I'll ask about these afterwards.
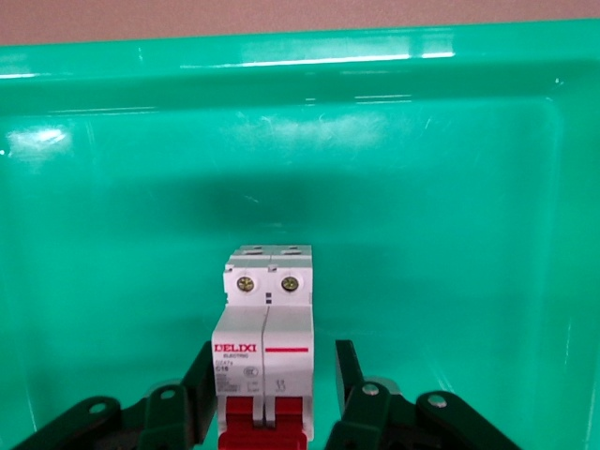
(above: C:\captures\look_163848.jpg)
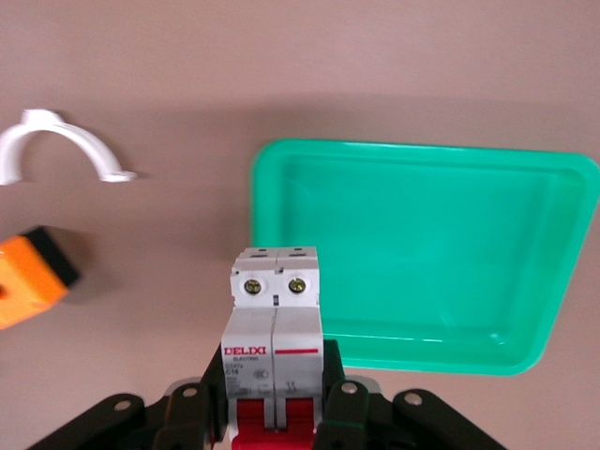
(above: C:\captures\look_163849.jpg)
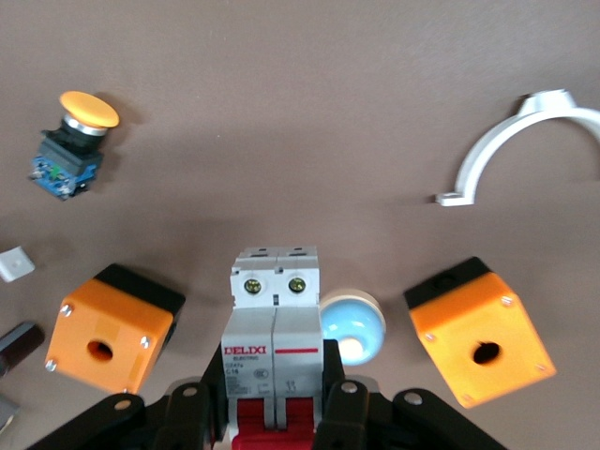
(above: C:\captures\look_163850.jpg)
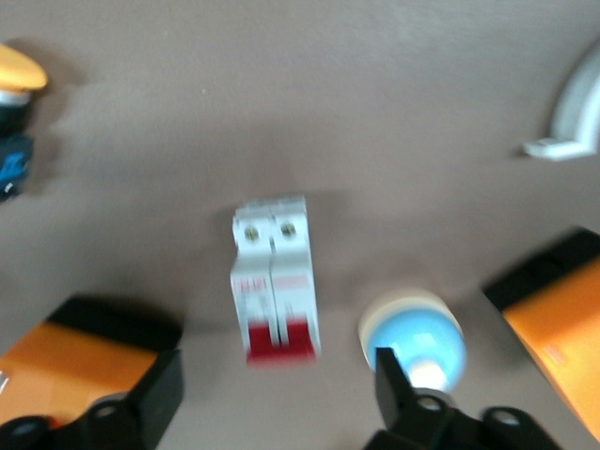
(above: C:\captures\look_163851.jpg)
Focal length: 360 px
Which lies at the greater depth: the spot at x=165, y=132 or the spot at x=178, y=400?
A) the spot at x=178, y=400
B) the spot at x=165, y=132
B)
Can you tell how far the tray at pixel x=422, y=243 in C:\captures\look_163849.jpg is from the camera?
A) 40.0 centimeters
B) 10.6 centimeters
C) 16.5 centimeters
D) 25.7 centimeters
A)
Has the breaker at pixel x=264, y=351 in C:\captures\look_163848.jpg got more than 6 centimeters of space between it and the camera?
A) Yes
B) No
A)
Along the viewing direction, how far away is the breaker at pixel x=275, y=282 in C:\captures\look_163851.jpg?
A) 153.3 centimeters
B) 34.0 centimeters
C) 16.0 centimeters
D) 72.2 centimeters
C)
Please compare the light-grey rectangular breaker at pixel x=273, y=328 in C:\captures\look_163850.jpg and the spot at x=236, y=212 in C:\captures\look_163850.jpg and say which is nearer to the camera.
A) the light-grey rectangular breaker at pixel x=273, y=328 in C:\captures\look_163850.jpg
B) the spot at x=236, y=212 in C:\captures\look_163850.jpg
A)
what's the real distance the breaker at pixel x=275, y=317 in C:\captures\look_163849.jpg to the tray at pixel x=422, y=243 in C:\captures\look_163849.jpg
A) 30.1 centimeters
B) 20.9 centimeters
A)
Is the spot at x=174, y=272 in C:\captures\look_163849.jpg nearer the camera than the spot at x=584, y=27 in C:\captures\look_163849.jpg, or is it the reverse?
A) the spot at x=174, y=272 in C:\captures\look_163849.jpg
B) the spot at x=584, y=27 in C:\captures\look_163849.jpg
B)
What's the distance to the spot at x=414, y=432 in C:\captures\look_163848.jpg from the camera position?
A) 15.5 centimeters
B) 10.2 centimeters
B)
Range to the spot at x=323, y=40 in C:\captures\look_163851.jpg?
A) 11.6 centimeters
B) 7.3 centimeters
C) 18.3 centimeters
C)
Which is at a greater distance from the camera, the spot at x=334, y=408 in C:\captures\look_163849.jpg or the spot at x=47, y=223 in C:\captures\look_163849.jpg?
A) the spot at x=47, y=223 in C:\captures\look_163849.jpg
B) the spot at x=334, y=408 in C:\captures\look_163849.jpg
A)
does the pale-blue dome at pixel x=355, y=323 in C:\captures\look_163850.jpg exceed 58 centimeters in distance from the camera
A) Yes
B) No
B)
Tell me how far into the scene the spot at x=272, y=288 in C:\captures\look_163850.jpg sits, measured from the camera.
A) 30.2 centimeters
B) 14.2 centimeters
B)
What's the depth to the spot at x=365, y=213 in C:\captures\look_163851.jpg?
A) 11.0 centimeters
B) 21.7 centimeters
B)
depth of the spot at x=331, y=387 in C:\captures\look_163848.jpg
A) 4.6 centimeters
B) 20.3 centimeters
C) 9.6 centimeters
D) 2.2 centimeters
B)
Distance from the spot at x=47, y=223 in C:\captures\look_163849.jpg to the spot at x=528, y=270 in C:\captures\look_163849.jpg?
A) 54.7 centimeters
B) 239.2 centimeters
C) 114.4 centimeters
A)
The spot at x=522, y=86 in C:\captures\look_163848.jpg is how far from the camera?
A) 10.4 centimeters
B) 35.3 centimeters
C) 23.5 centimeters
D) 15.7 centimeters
D)
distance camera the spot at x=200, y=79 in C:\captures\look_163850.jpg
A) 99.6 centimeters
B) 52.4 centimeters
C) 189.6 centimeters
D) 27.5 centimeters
D)
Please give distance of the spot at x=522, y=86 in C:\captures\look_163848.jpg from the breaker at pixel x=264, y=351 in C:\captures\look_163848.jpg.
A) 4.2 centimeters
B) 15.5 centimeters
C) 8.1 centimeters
B)
